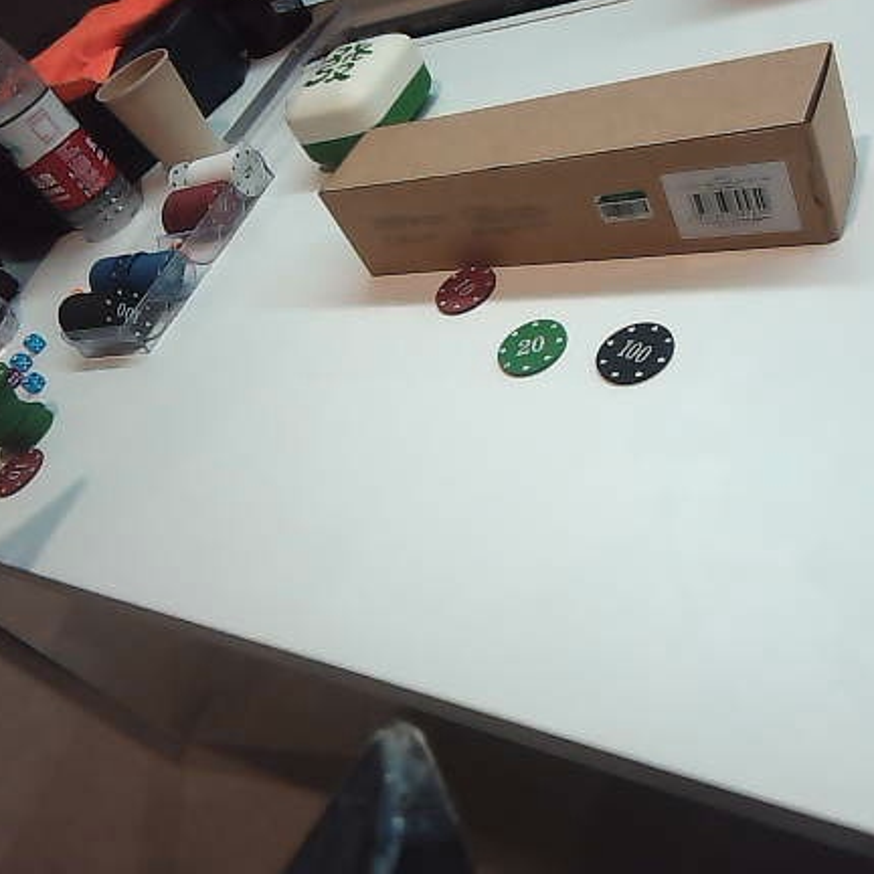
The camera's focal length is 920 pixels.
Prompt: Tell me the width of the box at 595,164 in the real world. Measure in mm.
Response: I'd estimate 91 millimetres.

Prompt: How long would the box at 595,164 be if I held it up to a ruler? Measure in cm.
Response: Looks like 29.5 centimetres.

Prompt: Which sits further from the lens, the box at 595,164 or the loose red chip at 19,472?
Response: Looks like the loose red chip.

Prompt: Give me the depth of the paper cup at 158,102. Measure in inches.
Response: 32.0 inches from the camera.

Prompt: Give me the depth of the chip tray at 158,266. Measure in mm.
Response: 669 millimetres.

